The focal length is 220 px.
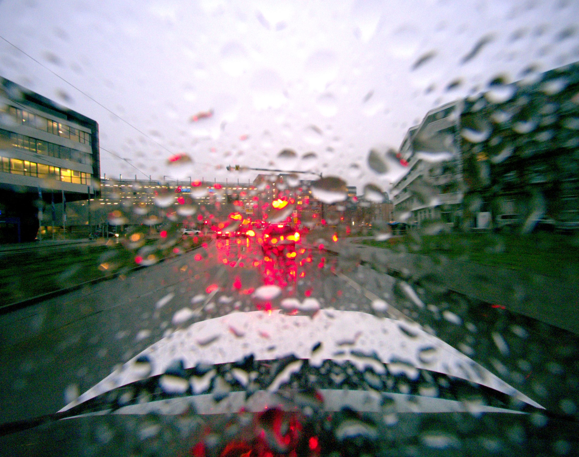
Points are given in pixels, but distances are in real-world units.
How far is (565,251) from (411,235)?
11.8 metres

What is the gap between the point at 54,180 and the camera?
115ft

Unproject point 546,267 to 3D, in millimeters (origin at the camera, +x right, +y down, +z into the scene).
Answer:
(6755, 1073, 5776)

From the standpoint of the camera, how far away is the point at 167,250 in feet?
47.6

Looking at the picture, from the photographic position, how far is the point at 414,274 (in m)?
6.21

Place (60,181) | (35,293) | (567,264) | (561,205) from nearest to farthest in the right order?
(35,293) → (567,264) → (561,205) → (60,181)

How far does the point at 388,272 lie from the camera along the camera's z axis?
7.14 meters

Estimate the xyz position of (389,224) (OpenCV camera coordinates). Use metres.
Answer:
(12.35, -0.32, 27.78)

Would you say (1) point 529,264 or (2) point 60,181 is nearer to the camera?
(1) point 529,264

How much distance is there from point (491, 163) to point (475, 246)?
44.2ft

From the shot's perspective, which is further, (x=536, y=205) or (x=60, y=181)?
(x=60, y=181)

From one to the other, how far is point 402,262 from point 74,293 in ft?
31.9

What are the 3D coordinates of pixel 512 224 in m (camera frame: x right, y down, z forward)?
(20.57, -0.23, 20.33)

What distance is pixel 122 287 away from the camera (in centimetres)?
567

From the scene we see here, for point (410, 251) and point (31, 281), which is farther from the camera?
point (410, 251)

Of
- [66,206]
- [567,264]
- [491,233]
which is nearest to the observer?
[567,264]

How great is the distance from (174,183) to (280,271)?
15534mm

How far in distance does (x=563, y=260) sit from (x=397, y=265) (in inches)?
186

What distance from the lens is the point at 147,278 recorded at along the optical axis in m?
6.67

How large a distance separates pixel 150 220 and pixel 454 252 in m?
90.2

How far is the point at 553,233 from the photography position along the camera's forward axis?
1518cm

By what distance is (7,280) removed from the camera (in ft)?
20.8

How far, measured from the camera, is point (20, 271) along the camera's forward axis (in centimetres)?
803
